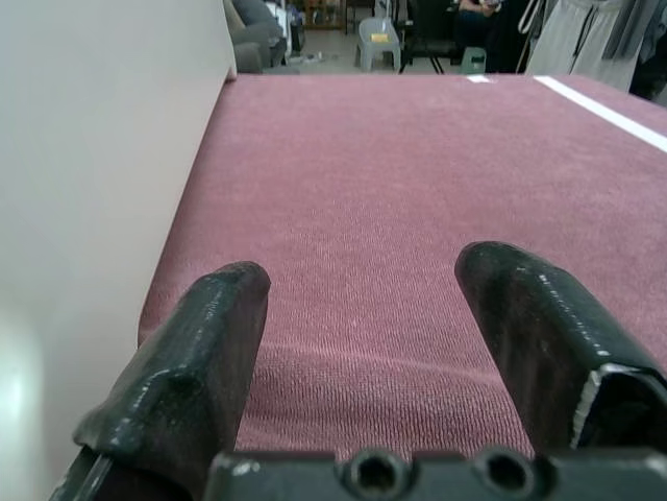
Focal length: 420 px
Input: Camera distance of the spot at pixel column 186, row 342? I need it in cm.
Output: About 6.4 cm.
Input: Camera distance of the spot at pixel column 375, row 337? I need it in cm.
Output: About 17.0 cm.
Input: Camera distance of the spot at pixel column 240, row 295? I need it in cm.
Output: About 8.0 cm.
